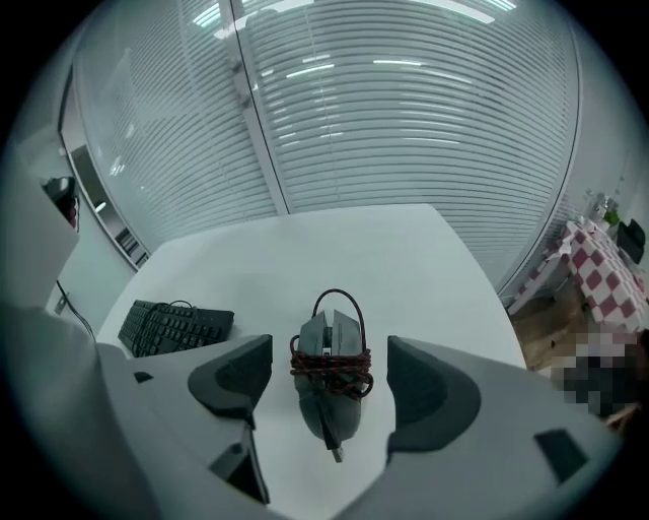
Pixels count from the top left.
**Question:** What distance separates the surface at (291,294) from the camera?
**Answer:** 0.244 metres

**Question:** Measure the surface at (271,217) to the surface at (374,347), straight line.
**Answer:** 0.429 metres

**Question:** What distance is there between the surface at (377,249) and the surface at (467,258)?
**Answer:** 0.177 metres

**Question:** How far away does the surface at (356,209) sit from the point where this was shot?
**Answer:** 0.394 metres

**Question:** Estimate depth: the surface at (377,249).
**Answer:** 0.281 metres

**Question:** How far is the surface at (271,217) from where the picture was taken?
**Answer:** 0.446 metres

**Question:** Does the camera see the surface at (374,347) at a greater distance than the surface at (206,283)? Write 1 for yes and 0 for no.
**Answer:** 0

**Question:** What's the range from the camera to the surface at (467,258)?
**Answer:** 0.224 metres

